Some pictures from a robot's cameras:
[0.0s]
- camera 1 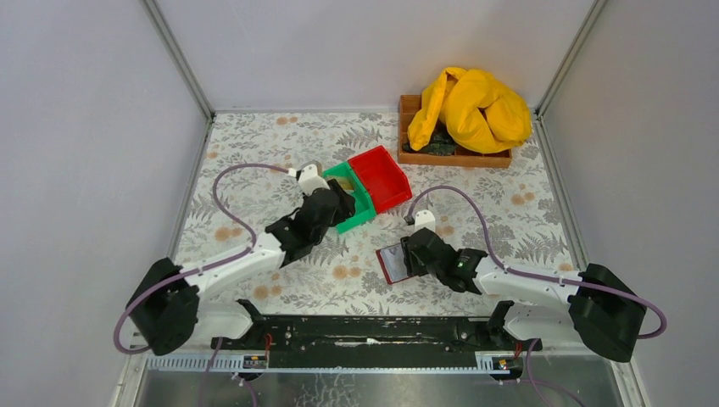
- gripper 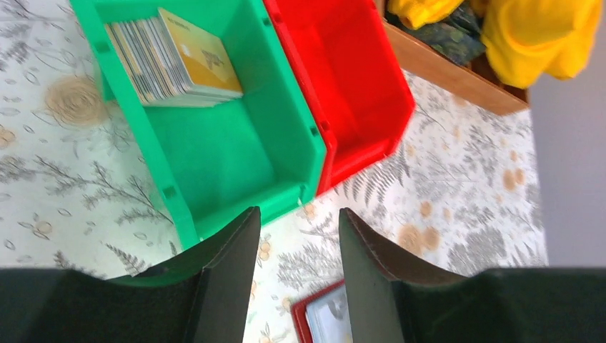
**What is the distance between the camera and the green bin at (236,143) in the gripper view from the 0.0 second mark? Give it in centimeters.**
28.3 cm

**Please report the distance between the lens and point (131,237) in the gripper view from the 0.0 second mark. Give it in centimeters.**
23.1 cm

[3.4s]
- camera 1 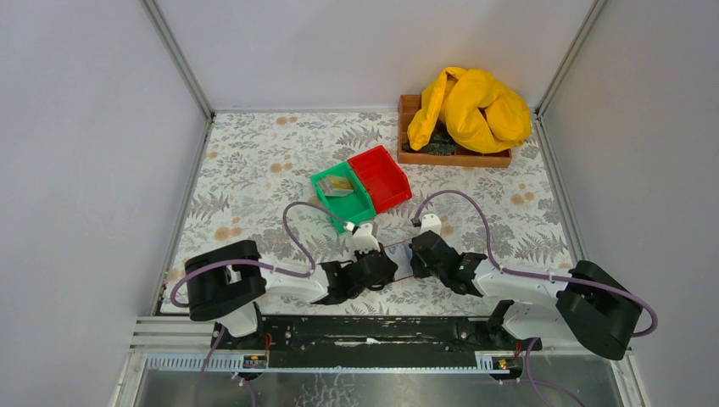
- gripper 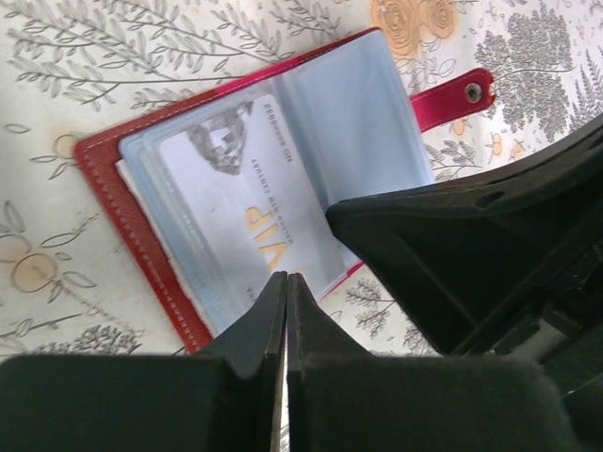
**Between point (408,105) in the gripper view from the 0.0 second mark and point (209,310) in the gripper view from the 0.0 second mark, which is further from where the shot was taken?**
point (408,105) in the gripper view from the 0.0 second mark

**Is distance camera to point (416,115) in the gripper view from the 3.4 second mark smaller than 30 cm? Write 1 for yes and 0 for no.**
1

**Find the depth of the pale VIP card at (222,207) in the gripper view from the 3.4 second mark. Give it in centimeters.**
15.1 cm

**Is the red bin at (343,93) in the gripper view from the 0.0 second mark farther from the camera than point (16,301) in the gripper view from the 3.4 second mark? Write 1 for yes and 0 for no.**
1

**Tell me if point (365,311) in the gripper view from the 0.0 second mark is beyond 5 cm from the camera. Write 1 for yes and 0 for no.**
1

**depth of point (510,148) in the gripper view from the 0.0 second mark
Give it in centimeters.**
55.3 cm

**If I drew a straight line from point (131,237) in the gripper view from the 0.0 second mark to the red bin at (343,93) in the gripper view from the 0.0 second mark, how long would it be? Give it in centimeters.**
25.3 cm

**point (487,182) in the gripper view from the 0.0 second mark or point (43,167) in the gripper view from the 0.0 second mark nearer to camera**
point (43,167) in the gripper view from the 0.0 second mark

